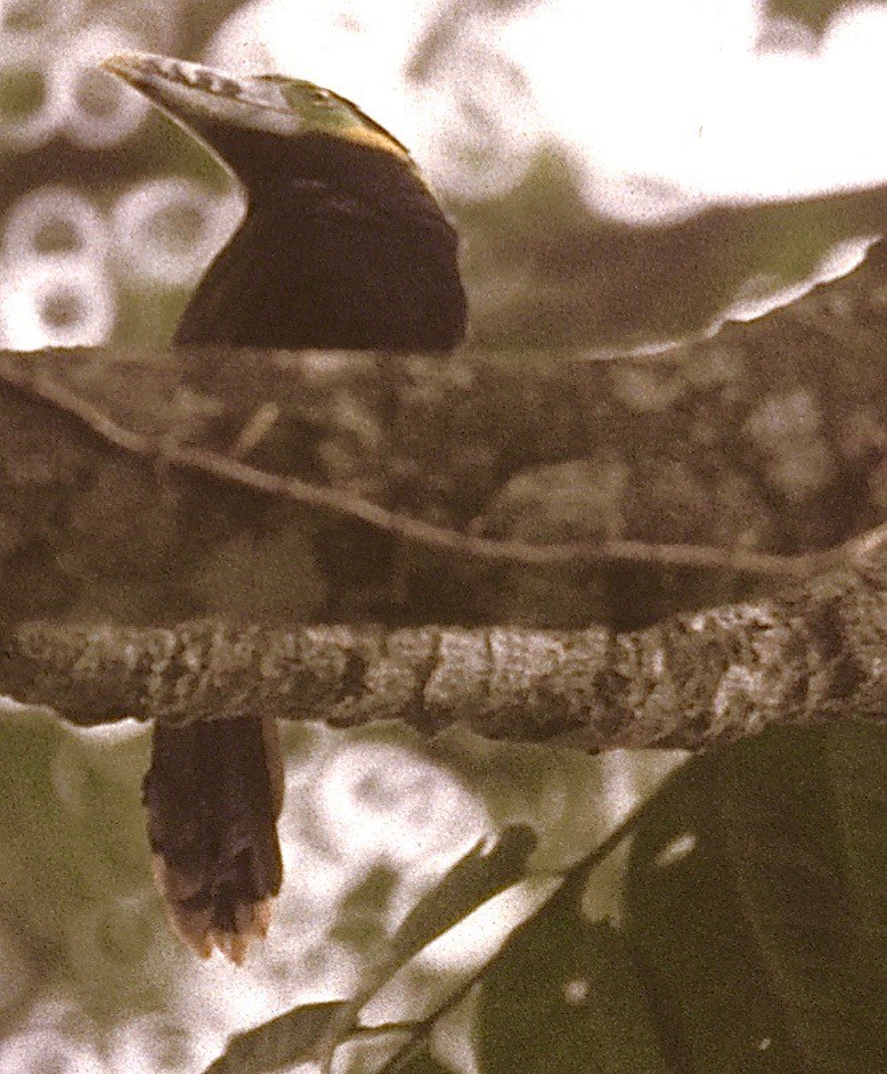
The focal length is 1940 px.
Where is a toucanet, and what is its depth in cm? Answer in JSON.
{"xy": [282, 294], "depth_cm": 59.4}
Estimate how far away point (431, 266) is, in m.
0.60
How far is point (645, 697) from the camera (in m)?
0.45
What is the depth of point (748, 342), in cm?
46.9
